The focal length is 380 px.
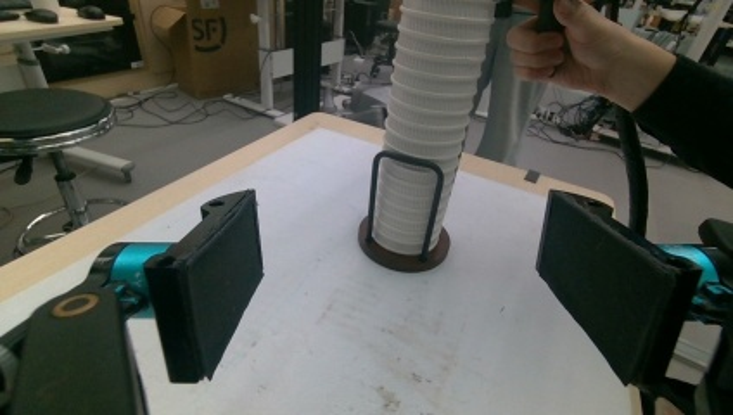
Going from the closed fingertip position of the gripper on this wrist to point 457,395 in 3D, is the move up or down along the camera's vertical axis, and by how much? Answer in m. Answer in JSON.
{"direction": "down", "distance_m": 0.141}

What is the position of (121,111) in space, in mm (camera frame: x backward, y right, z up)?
(-2192, -1442, 563)

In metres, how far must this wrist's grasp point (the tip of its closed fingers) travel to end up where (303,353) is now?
0.24

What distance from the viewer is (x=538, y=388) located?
307mm

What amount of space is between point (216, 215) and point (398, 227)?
328mm

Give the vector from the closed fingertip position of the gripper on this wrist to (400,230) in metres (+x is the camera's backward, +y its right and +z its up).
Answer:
(-0.284, 0.026, -0.017)

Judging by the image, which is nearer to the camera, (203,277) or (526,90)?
(203,277)

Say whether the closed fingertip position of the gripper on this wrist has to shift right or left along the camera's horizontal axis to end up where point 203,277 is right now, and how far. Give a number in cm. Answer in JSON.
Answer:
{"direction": "left", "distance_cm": 3.8}

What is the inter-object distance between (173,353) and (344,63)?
147.69 inches

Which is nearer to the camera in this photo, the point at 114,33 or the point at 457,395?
the point at 457,395

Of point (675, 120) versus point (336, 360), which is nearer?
point (336, 360)

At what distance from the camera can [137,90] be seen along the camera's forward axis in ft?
8.07

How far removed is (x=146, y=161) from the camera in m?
1.75

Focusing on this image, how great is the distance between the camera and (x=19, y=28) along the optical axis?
1.09m

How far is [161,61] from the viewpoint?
2497 mm

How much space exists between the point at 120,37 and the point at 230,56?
639mm

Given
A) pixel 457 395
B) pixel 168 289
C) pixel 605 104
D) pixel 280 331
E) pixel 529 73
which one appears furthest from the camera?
pixel 605 104

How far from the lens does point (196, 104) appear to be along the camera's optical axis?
239.1cm

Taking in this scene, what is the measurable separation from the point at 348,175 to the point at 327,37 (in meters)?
2.43

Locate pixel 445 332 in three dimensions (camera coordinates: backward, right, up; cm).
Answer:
(-34.5, 7.2, -11.6)

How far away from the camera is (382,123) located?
1967mm

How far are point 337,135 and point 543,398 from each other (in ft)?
1.72

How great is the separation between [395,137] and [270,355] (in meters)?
0.22

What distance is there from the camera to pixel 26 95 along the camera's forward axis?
984 millimetres

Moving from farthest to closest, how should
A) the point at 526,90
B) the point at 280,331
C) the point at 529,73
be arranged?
the point at 526,90 > the point at 529,73 > the point at 280,331

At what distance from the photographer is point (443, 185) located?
0.37 metres

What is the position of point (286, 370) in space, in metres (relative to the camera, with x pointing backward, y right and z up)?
(-0.299, -0.065, -0.131)
